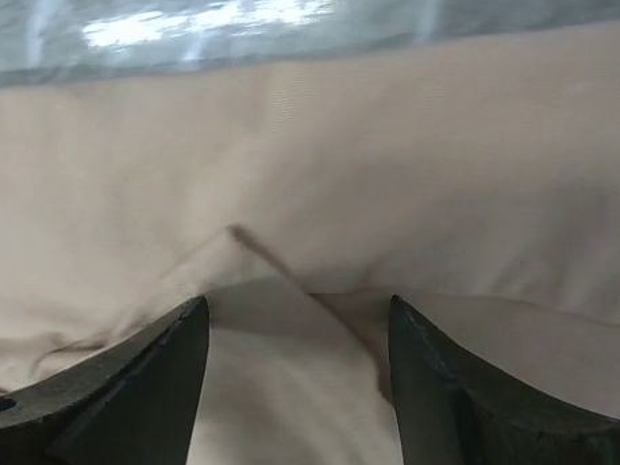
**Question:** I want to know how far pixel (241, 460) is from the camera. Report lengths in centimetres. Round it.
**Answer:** 19 centimetres

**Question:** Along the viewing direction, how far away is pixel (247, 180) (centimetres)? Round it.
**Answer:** 15 centimetres

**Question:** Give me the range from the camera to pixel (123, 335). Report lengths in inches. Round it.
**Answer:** 7 inches

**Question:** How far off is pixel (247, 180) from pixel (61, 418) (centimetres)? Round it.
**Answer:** 9 centimetres

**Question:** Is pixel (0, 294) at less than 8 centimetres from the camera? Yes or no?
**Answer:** no

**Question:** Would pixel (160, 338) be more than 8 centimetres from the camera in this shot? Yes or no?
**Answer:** yes

